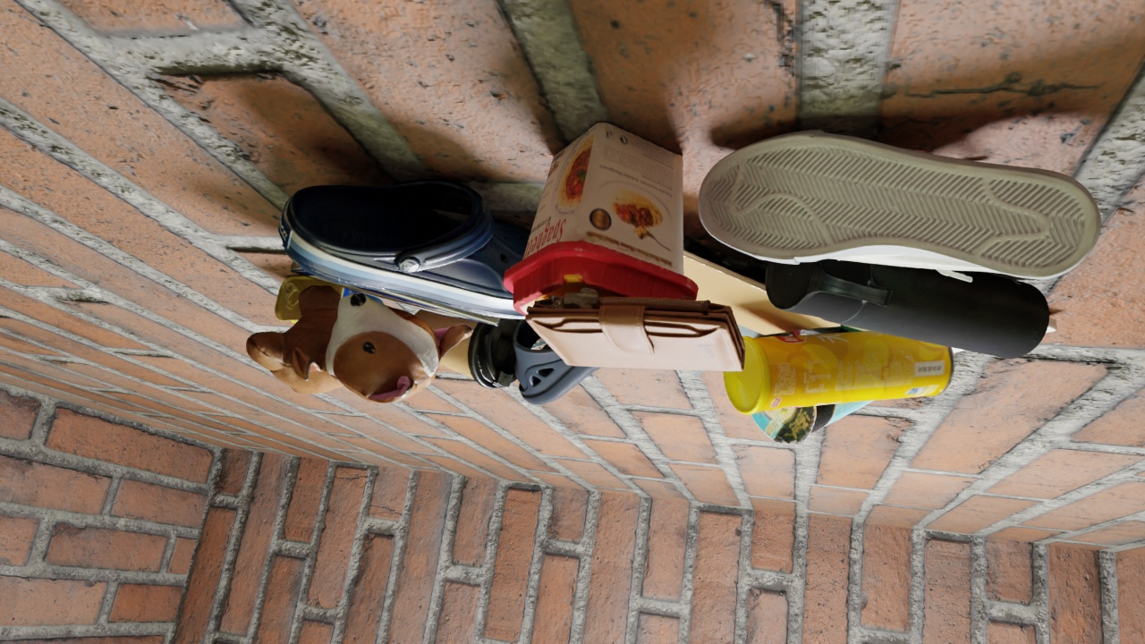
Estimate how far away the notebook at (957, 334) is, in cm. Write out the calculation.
Edges: (843, 325), (1049, 316)
Actual span across the line of sight ≈ 20.3 cm
Span in the image = √((1049 - 843)² + (325 - 316)²) = 206 px
Focal length ≈ 820 px
Distance = focal length · actual span / span in the image = 820 · 20.3 / 206 = 80.8 cm
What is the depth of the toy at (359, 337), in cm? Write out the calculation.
Edges: (251, 334), (436, 374)
Actual span across the line of sight ≈ 18.7 cm
Span in the image = √((436 - 251)² + (374 - 334)²) = 189 px
Distance = focal length · actual span / span in the image = 820 · 18.7 / 189 = 81.1 cm
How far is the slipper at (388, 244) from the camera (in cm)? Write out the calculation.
Edges: (283, 208), (520, 259)
Actual span across the line of sight ≈ 20.2 cm
Span in the image = √((520 - 283)² + (259 - 208)²) = 242 px
Distance = focal length · actual span / span in the image = 820 · 20.2 / 242 = 68.4 cm
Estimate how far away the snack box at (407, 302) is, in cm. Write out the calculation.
Edges: (290, 267), (499, 323)
Actual span across the line of sight ≈ 21.1 cm
Span in the image = √((499 - 290)² + (323 - 267)²) = 216 px
Distance = focal length · actual span / span in the image = 820 · 21.1 / 216 = 80.1 cm
